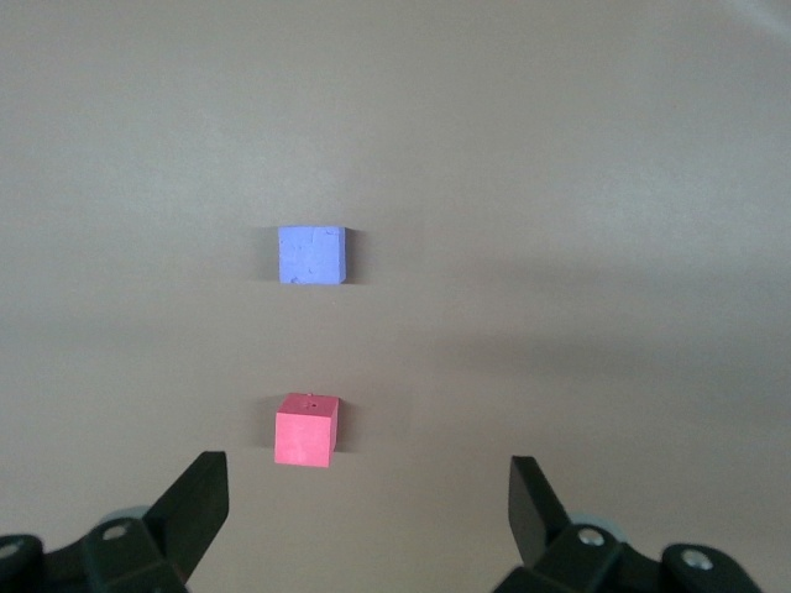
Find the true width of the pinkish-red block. Something like 6.4 centimeters.
